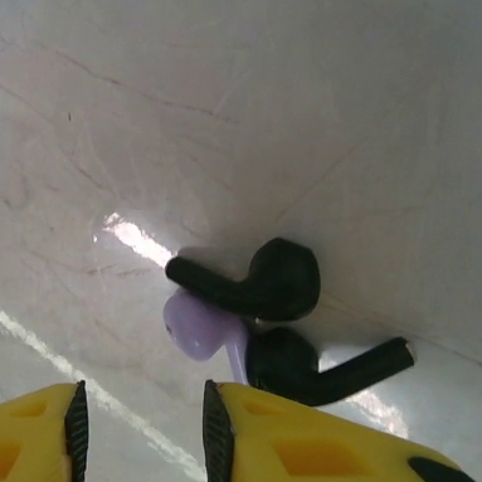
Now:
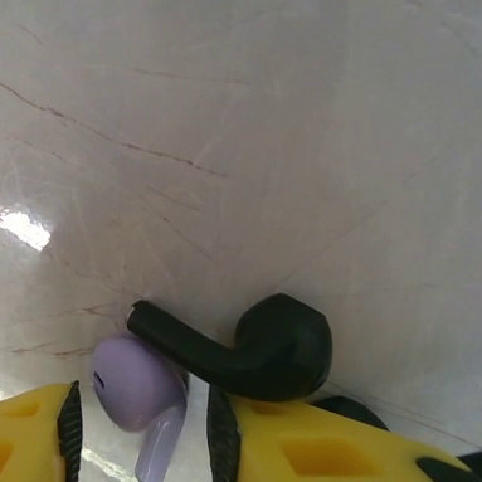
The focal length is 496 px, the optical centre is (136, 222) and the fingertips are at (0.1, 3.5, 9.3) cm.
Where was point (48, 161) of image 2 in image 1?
[109, 119]
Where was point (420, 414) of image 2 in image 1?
[419, 329]
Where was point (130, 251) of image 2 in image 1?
[170, 186]
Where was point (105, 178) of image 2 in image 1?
[149, 129]
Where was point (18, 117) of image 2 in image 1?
[88, 87]
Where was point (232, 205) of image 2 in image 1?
[244, 145]
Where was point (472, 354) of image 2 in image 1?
[459, 270]
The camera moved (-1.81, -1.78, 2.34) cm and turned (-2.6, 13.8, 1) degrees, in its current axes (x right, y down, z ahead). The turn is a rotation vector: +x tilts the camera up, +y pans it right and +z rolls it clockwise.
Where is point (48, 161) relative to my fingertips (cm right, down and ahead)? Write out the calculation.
In image 1: (109, 119)
Lens distortion: small
Corrected for the turn = (109, 119) rotated by (2.6, -13.8, -1) degrees = (-18, 92)
Parallax in y = 92 − 161 = -69 px
Pixels from centre = 92 − 222 = -130 px
Depth = (focal length × move down − pixels from centre × move ahead) / parallax = (496 × (-1.78) − (-130) × 2.34) / (-69) = (-882.88 − (-304.2)) / (-69) = -578.68 / (-69) = 8.4 cm
Right of the camera = (x − centre x) × depth / focal length = (48 − 136) × 8.4 / 496 = -1.5 cm
Down from the camera = (y − centre y) × depth / focal length = (161 − 222) × 8.4 / 496 = -1.0 cm
Offset = (right, down, depth) − fingertips = (-1.5, -1.0, 8.4) − (0.1, 3.5, 9.3) = (-1.6, -4.5, -0.9) cm
If I closed now, would that point be between the fingertips? no
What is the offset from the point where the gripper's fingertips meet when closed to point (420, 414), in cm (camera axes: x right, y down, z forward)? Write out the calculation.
In image 1: (419, 329)
Lens distortion: small
Corrected for the turn = (419, 329) rotated by (2.6, -13.8, -1) degrees = (277, 293)
Parallax in x = 277 − 420 = -143 px
Pixels from centre = 277 − 136 = 141 px
Depth = (focal length × move right − pixels from centre × move ahead) / parallax = (496 × (-1.81) − 141 × 2.34) / (-143) = (-897.76 − 329.94) / (-143) = -1227.7 / (-143) = 8.6 cm
Right of the camera = (x − centre x) × depth / focal length = (420 − 136) × 8.6 / 496 = 4.9 cm
Down from the camera = (y − centre y) × depth / focal length = (414 − 222) × 8.6 / 496 = 3.3 cm
Offset = (right, down, depth) − fingertips = (4.9, 3.3, 8.6) − (0.1, 3.5, 9.3) = (4.8, -0.2, -0.7) cm
If I closed now, would that point be between the fingertips? maybe
